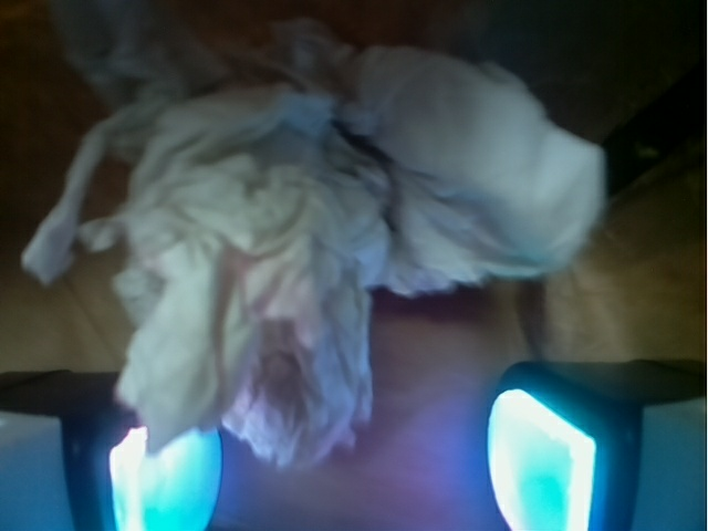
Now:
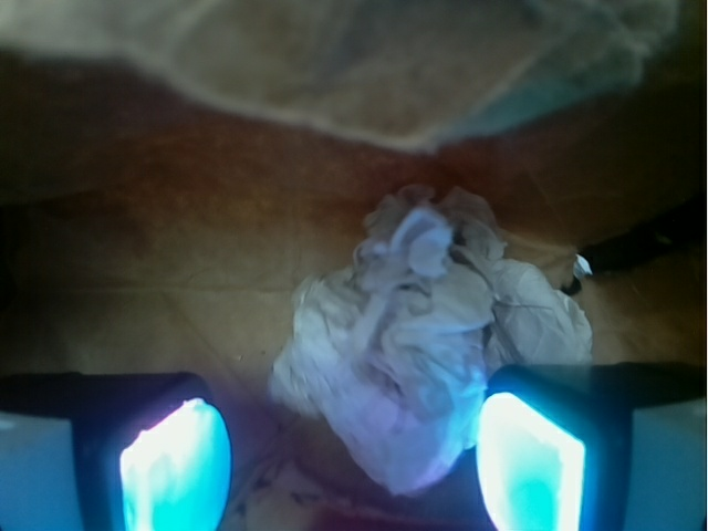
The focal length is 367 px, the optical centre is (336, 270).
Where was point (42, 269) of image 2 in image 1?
out of view
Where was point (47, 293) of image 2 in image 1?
out of view
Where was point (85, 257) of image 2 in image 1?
out of view
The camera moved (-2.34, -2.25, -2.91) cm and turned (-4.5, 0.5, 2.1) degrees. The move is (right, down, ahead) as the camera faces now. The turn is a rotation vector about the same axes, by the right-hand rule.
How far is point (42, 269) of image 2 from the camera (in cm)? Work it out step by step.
Same point in image 1: out of view, so can't triangulate
Depth by eye: about 8.9 cm
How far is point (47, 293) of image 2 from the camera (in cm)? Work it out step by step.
Same point in image 1: out of view, so can't triangulate
Depth by eye: about 9.2 cm
